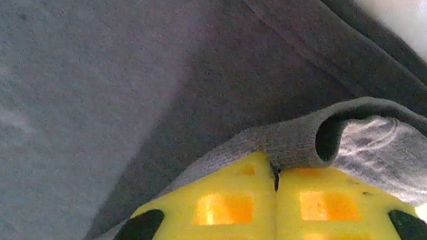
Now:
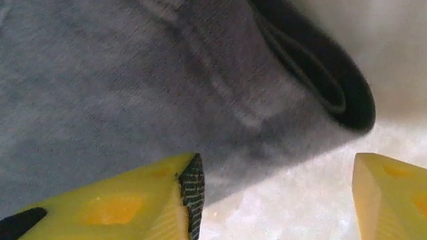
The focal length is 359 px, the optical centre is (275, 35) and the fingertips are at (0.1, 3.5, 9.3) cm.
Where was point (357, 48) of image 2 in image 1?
[412, 37]
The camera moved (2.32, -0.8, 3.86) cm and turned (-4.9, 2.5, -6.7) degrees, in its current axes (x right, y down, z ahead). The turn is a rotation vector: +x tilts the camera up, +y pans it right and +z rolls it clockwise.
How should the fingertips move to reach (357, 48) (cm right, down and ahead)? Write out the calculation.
In image 1: (412, 37)
Lens distortion: small
Without the rotation = (412, 37) rotated by (4.9, -2.5, 6.7) degrees = (395, 21)
Parallax in x = 395 − 357 = 38 px
Pixels from centre = 395 − 275 = 120 px
Depth = (focal length × move right − pixels from centre × move ahead) ÷ parallax = (359 × 2.32 − 120 × 3.86) ÷ 38 = (832.88 − 463.2) ÷ 38 = 369.68 ÷ 38 = 9.7 cm
Right of the camera = (x − centre x) × depth ÷ focal length = (357 − 275) × 9.7 ÷ 359 = 2.2 cm
Down from the camera = (y − centre y) × depth ÷ focal length = (48 − 35) × 9.7 ÷ 359 = 0.4 cm
Offset = (right, down, depth) − fingertips = (2.2, 0.4, 9.7) − (0.1, 3.5, 9.3) = (2.1, -3.1, 0.4) cm
Between the fingers? no
